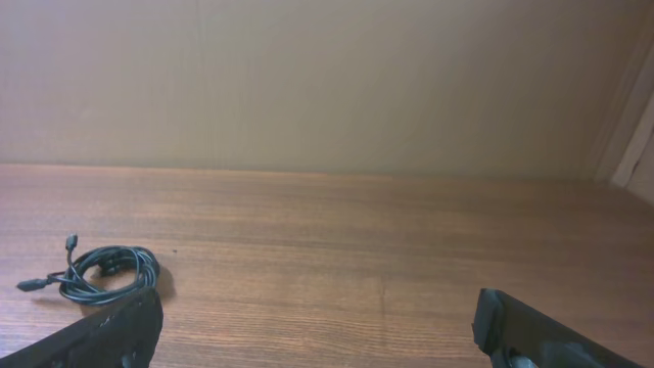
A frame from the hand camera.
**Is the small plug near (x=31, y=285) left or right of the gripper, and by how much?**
30.2cm to the left.

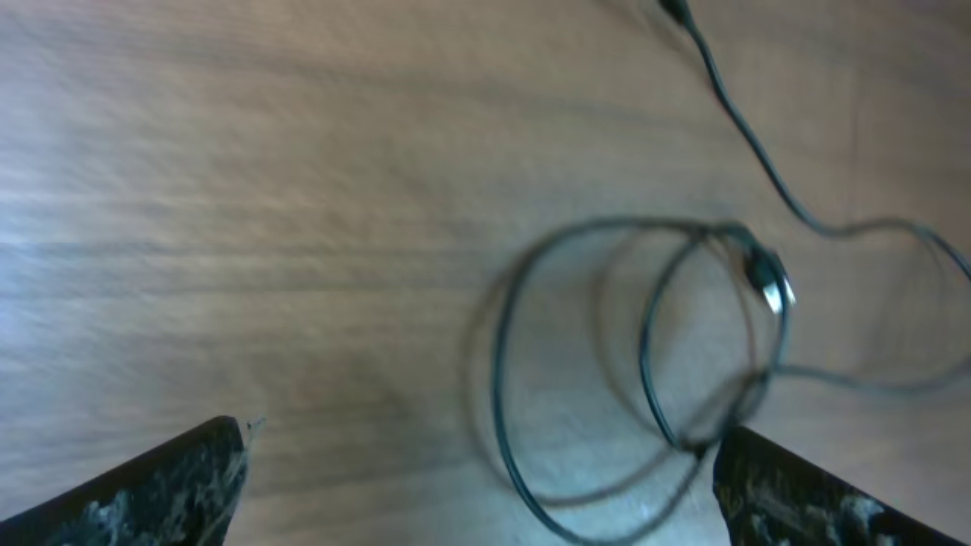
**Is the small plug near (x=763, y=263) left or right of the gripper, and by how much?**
13.7cm to the right.

